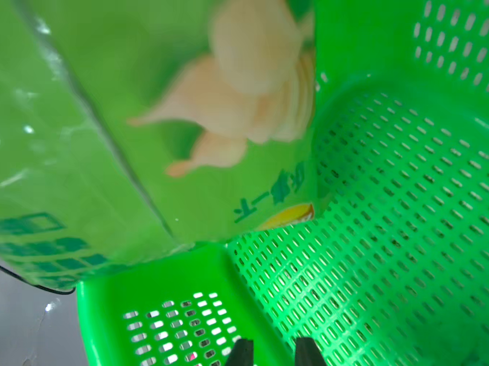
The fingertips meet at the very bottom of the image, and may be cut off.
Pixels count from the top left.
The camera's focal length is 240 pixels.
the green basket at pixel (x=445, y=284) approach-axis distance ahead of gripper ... 4.4 cm
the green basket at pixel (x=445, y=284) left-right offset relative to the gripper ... 9.9 cm right
